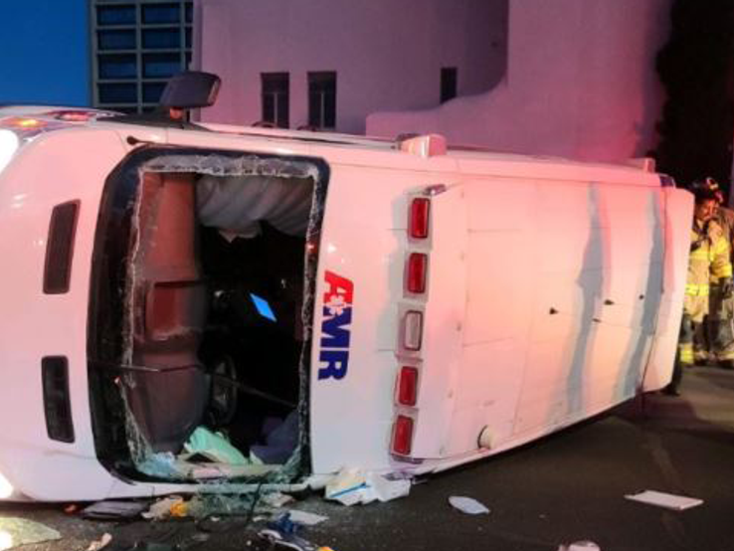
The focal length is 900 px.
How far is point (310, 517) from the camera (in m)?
4.055
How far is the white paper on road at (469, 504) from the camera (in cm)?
435.5
